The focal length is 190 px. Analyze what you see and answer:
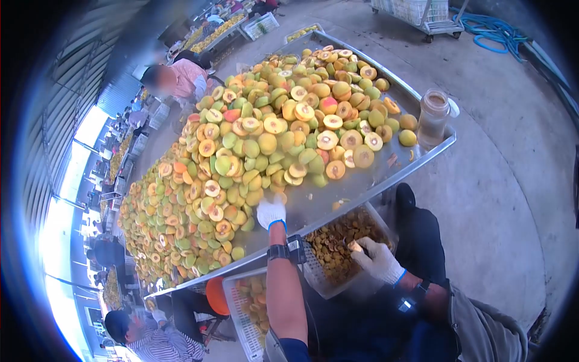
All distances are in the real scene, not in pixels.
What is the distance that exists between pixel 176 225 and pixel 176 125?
113.6cm

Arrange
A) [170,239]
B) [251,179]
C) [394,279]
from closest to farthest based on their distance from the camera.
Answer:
[394,279], [251,179], [170,239]

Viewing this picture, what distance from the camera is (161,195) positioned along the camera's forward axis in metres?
0.657

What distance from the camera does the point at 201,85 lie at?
3.707ft

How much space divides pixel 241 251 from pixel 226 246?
6.1cm

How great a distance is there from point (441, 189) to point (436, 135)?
52.4cm

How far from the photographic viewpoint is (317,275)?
0.722 meters

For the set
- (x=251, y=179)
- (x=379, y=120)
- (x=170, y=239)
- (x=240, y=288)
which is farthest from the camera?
(x=240, y=288)

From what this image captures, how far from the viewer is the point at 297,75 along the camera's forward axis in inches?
27.12

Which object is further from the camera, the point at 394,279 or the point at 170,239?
the point at 170,239

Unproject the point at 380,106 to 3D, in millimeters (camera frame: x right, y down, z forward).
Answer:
(252, -272, 552)

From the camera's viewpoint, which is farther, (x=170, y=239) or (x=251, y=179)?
(x=170, y=239)

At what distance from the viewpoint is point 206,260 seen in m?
0.657

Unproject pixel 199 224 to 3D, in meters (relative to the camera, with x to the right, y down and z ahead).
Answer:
(-0.413, 0.146, 0.624)

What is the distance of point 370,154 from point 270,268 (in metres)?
0.426

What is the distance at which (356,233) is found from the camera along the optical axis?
83.2 centimetres

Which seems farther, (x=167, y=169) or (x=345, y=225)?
(x=345, y=225)

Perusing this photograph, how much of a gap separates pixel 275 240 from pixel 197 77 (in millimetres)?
1425

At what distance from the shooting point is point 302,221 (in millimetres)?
606

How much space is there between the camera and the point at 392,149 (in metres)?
0.558

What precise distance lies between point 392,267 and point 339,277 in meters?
0.462

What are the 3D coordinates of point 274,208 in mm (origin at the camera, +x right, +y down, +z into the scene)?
(-93, 62, 531)

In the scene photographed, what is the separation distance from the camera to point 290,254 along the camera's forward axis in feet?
1.402
